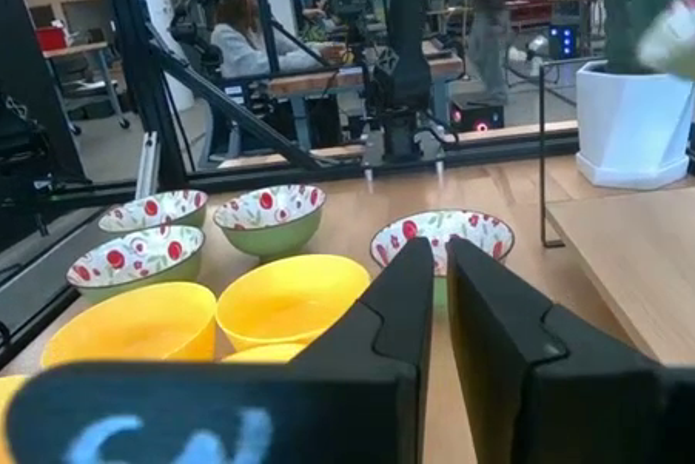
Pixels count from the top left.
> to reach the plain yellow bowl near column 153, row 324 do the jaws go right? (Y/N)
N.
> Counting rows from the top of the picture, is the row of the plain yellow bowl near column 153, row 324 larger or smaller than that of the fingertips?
The row number is larger for the plain yellow bowl near column 153, row 324.
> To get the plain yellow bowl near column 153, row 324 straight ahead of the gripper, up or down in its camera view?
Should be down.
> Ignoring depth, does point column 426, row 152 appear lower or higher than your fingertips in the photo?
Point column 426, row 152 is higher in the photo.
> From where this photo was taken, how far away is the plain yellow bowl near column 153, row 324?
Its depth is about 44.6 cm.
